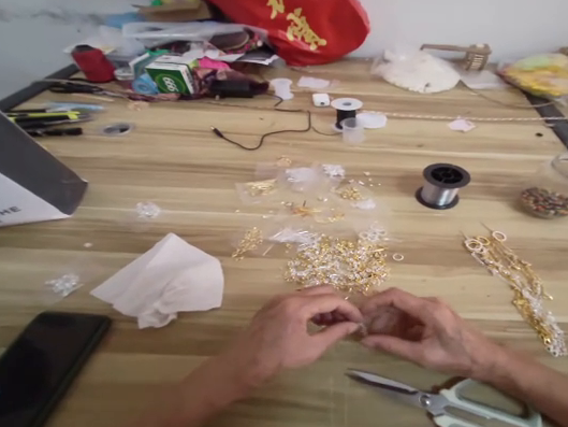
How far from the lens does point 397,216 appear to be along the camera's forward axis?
0.46m

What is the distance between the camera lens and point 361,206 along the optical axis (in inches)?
19.01

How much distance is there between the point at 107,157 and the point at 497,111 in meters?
0.79

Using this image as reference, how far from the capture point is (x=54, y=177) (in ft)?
1.77

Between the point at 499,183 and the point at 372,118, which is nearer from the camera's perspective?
the point at 499,183

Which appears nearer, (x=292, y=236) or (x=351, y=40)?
(x=292, y=236)

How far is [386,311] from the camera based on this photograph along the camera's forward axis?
0.32 meters

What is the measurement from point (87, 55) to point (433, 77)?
0.80 m

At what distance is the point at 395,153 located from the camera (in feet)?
1.87

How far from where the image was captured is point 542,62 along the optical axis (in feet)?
2.21

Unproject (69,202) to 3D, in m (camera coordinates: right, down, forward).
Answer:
(-0.299, -0.024, 0.561)

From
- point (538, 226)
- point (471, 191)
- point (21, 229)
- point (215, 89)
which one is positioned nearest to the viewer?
point (538, 226)

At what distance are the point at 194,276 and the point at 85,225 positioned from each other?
0.743ft

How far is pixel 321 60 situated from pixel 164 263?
807 mm

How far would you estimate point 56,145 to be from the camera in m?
0.70

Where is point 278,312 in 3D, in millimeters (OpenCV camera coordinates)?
(0, 104, 283)

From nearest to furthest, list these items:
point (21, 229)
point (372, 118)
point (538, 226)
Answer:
point (538, 226)
point (21, 229)
point (372, 118)

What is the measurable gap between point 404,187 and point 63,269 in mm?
476

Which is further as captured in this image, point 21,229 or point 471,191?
point 21,229

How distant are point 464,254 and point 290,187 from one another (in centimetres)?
28.4

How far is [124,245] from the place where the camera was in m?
0.50

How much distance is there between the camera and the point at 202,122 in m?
0.70

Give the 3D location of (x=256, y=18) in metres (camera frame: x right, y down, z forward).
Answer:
(-0.060, -0.614, 0.776)
